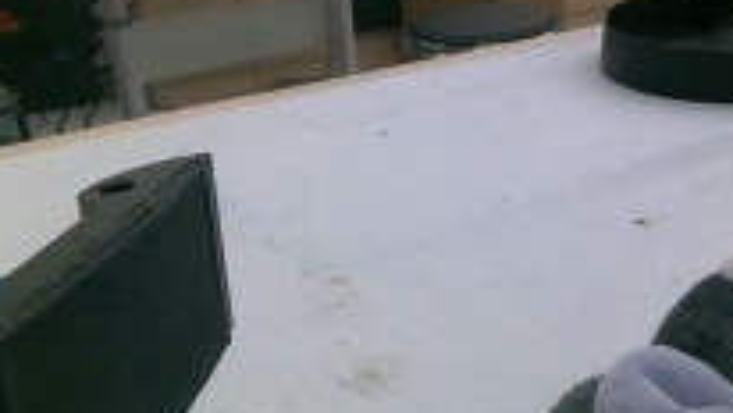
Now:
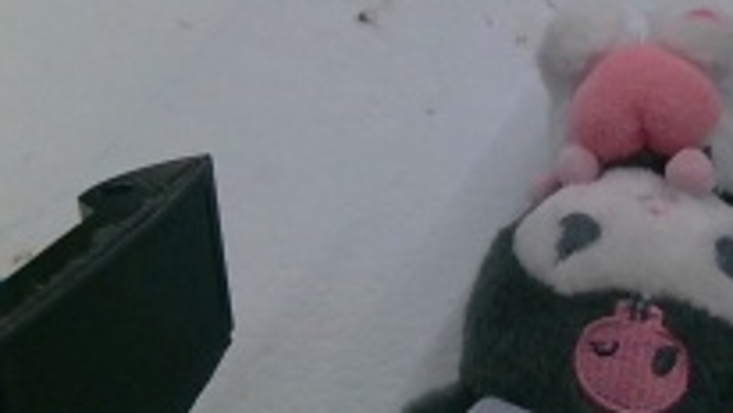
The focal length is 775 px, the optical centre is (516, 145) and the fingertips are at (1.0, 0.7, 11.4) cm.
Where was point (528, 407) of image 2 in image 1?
[694, 354]
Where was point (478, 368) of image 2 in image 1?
[661, 338]
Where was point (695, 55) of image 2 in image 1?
out of view
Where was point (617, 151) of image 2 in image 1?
out of view
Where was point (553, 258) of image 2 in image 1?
out of view
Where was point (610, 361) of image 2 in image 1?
out of view
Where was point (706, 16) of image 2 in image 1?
out of view
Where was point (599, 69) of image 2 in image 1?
out of view
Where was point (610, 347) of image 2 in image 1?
out of view
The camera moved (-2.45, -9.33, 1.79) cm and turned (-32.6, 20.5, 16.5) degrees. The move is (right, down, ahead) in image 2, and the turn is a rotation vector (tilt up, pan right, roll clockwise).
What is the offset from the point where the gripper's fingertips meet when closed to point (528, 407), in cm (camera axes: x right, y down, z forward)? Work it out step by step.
Match in image 1: (694, 354)
Lens distortion: small
Without the rotation = (694, 354) rotated by (32.6, -20.5, -16.5) degrees = (396, -117)
Shift in y = -117 - 407 = -524 px
Pixels from centre = -117 - 145 = -262 px
Depth = (focal length · move down - pixels from centre · move ahead) / shift = (775 · (-9.33) - (-262) · 1.79) / (-524) = (-7230.75 - (-468.98)) / (-524) = -6761.77 / (-524) = 12.9 cm
Right of the camera = (x - centre x) · depth / focal length = (528 - 516) · 12.9 / 775 = 0.2 cm
Down from the camera = (y - centre y) · depth / focal length = (407 - 145) · 12.9 / 775 = 4.4 cm
From the fingertips = (right, down, depth) - fingertips = (0.2, 4.4, 12.9) - (1.0, 0.7, 11.4) = (-0.8, 3.7, 1.5) cm
Between the fingers? no
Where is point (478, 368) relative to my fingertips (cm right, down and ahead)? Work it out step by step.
Match in image 1: (661, 338)
Lens distortion: small
Without the rotation = (661, 338) rotated by (32.6, -20.5, -16.5) degrees = (360, -124)
Shift in y = -124 - 368 = -492 px
Pixels from centre = -124 - 145 = -269 px
Depth = (focal length · move down - pixels from centre · move ahead) / shift = (775 · (-9.33) - (-269) · 1.79) / (-492) = (-7230.75 - (-481.51)) / (-492) = -6749.24 / (-492) = 13.7 cm
Right of the camera = (x - centre x) · depth / focal length = (478 - 516) · 13.7 / 775 = -0.7 cm
Down from the camera = (y - centre y) · depth / focal length = (368 - 145) · 13.7 / 775 = 3.9 cm
From the fingertips = (right, down, depth) - fingertips = (-0.7, 3.9, 13.7) - (1.0, 0.7, 11.4) = (-1.7, 3.2, 2.3) cm
Between the fingers? no
